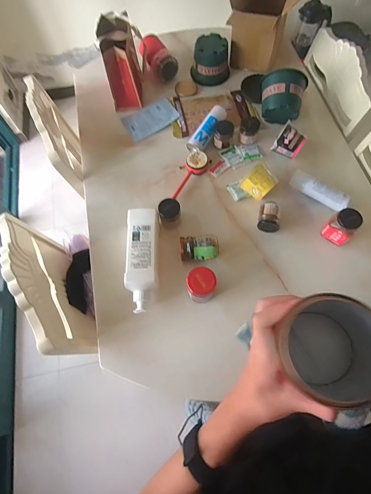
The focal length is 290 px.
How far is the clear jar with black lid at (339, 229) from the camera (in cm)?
73.8
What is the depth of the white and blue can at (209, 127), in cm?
89.1
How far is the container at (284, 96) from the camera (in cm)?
87.2
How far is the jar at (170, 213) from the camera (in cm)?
77.6
